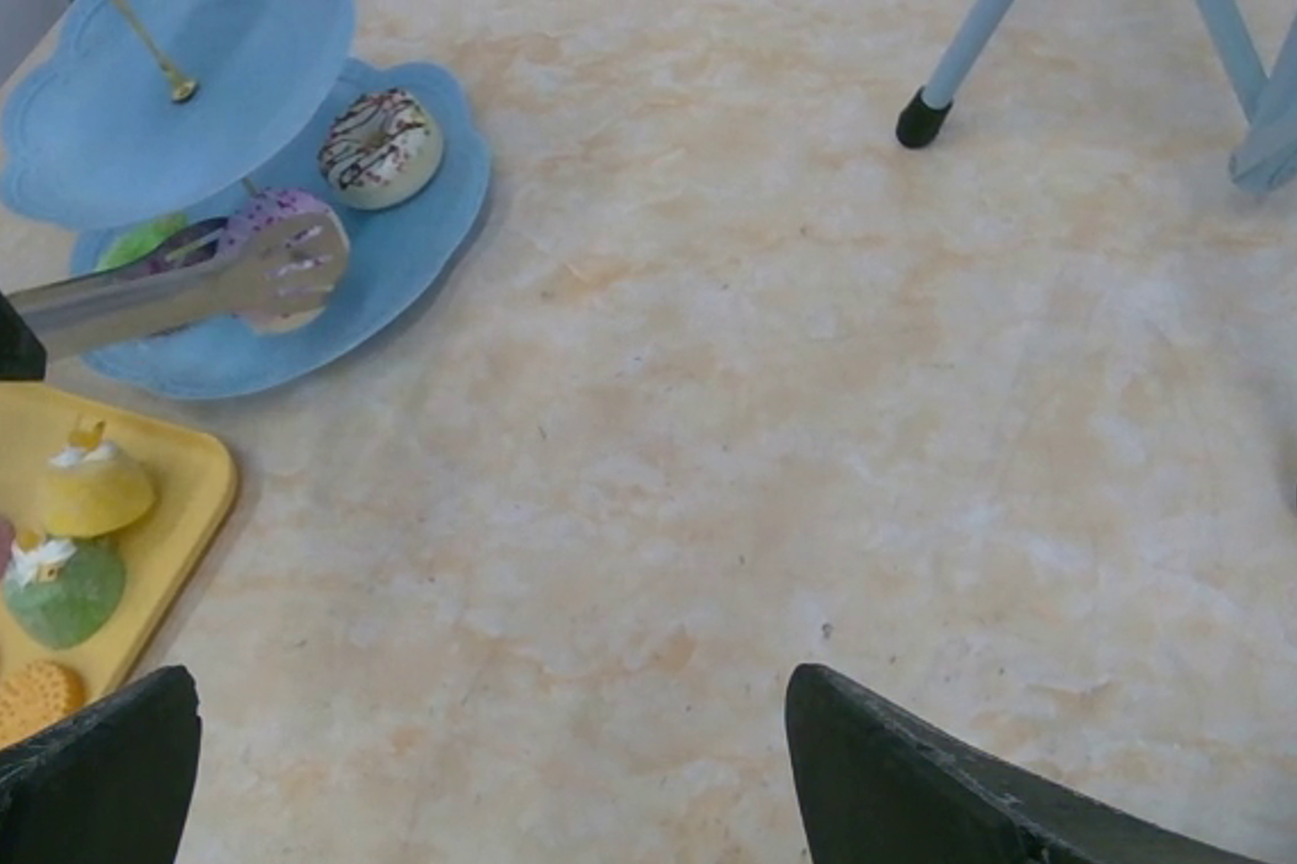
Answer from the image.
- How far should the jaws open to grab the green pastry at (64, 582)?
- Approx. 5.0 cm
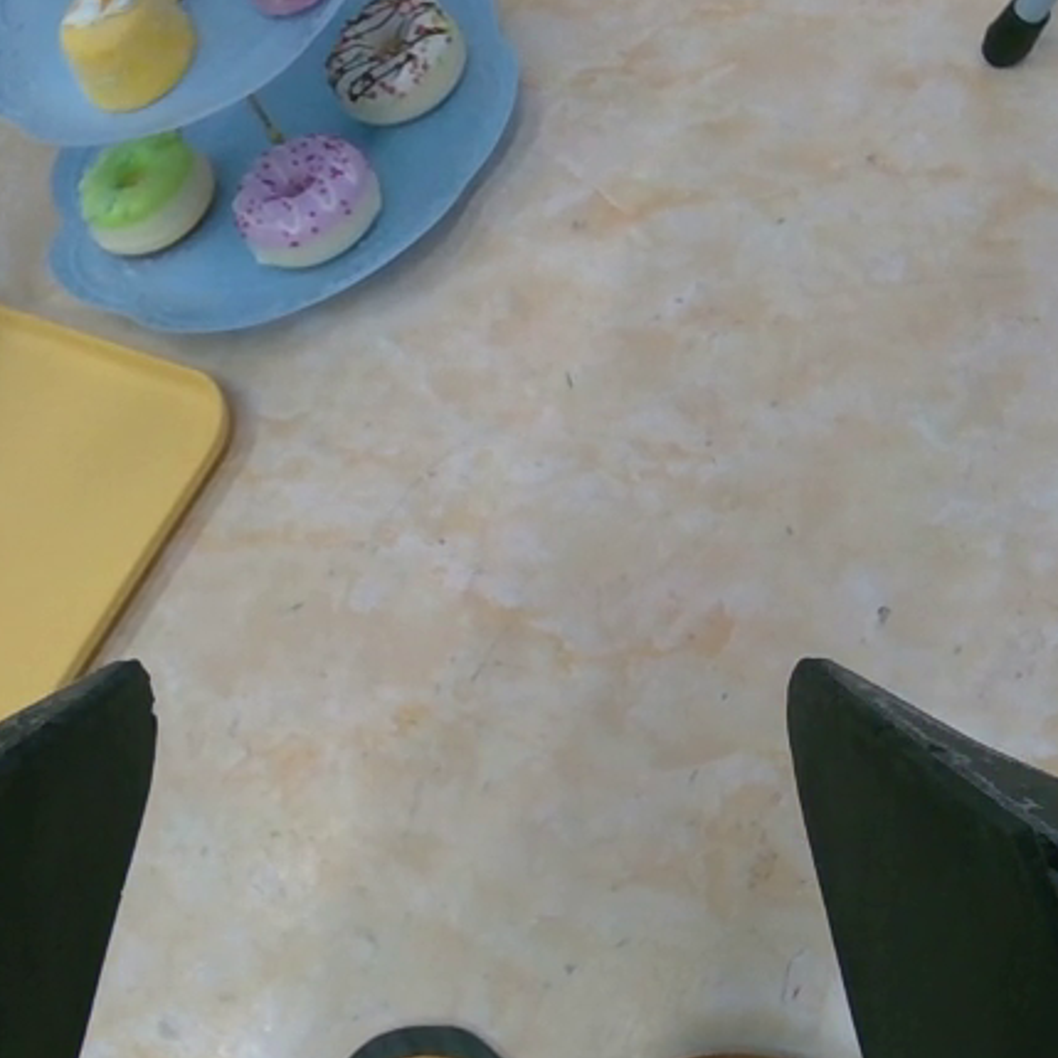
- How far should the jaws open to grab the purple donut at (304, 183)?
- Approx. 6.5 cm
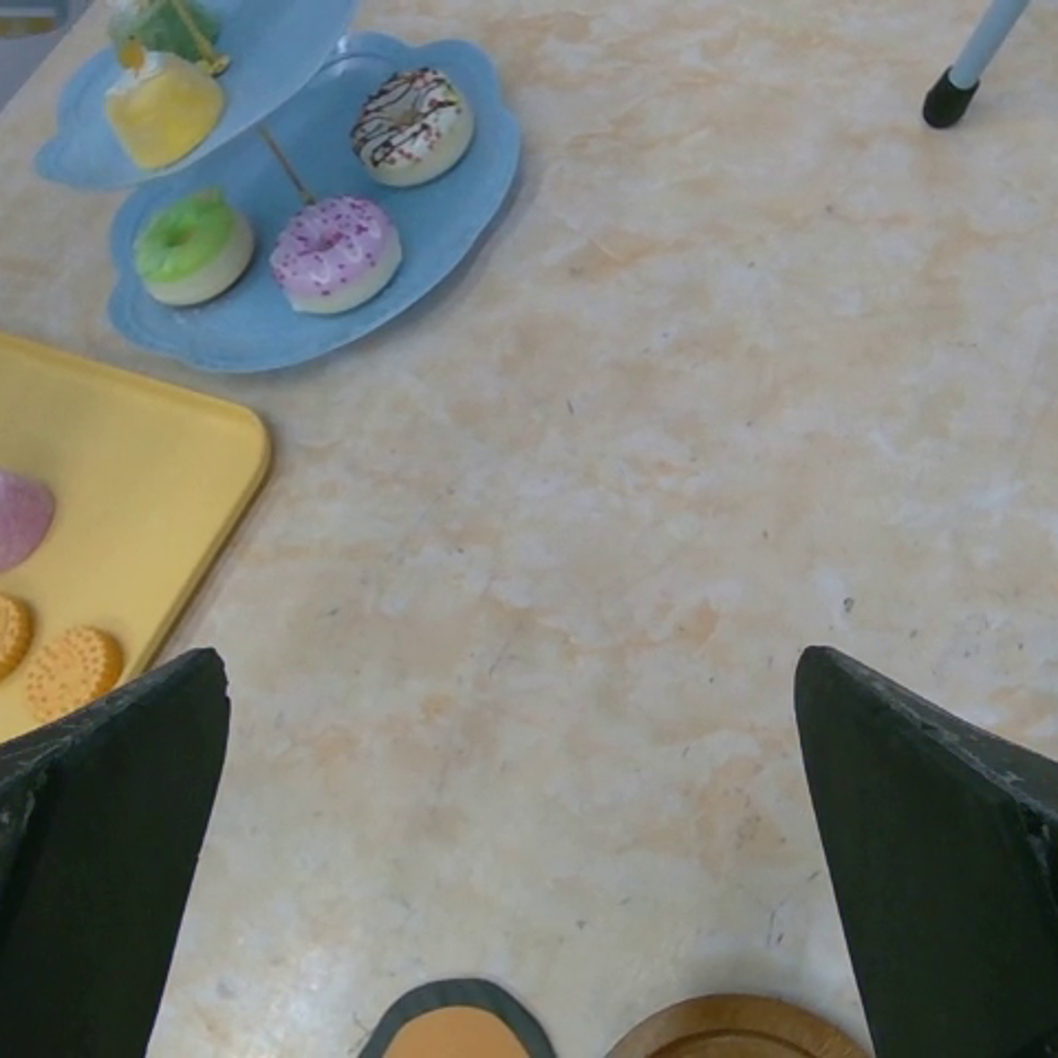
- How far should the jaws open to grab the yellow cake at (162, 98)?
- Approx. 5.0 cm
